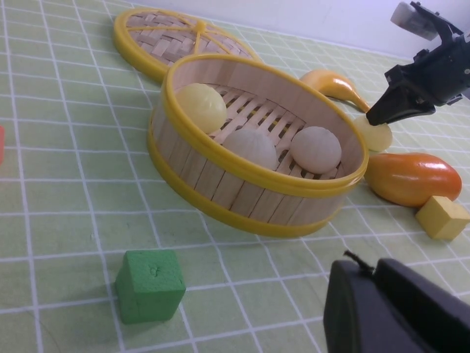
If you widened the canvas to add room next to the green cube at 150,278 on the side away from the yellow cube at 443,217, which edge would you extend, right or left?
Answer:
left
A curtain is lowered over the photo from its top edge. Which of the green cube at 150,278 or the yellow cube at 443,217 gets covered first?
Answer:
the yellow cube
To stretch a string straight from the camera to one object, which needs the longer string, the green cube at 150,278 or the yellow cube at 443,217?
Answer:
the yellow cube
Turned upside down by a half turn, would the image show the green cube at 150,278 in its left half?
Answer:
no
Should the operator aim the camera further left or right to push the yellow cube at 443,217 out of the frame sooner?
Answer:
left
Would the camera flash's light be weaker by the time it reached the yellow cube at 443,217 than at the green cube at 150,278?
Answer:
yes
